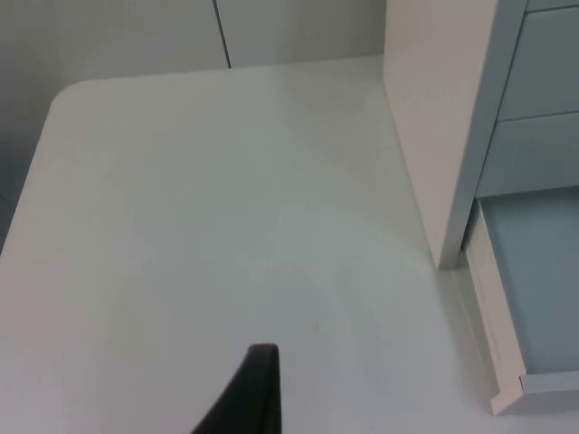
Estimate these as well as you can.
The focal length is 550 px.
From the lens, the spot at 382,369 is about 17.2 in away.
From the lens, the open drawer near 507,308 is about 15.9 in away.
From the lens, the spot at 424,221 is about 19.9 in away.
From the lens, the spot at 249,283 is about 19.5 in away.
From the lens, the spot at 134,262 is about 20.5 in away.
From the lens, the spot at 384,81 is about 25.0 in away.
